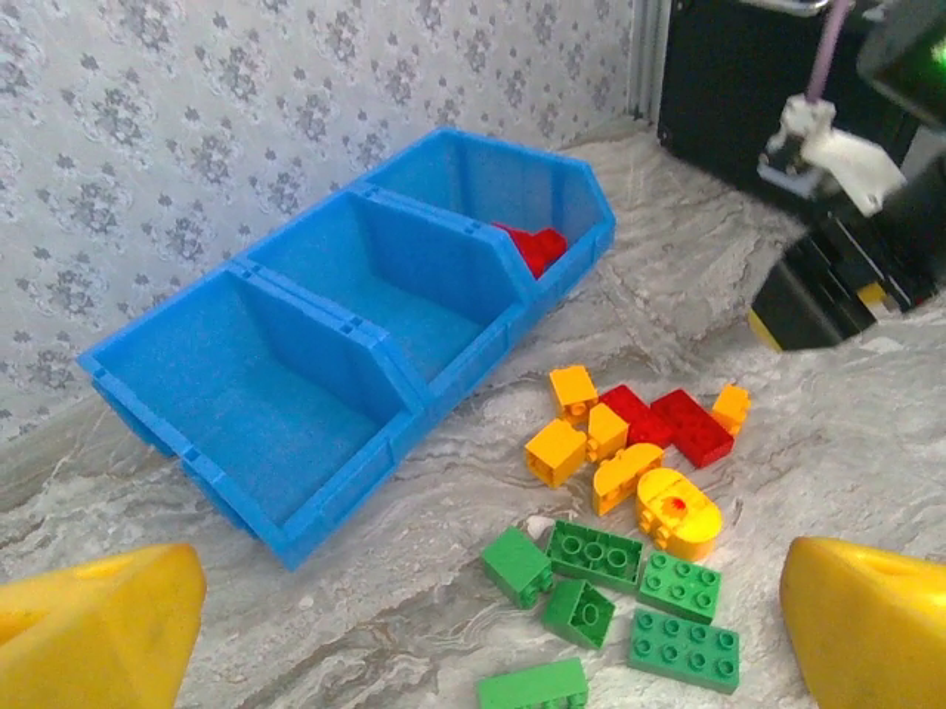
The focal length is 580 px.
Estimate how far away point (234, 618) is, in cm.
41.6
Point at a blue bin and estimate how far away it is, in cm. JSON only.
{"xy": [293, 372], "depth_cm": 57.7}
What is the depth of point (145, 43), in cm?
49.7
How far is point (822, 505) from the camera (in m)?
0.427
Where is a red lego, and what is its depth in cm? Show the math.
Location: (701, 439)
Opposite edges: (661, 399), (721, 458)
Span in the image = sqrt((721 - 661)^2 + (458 - 399)^2) = 84 px
True span: about 6.6 cm
Distance = focal length * true span / span in the image = 580 * 6.6 / 84 = 45.6 cm
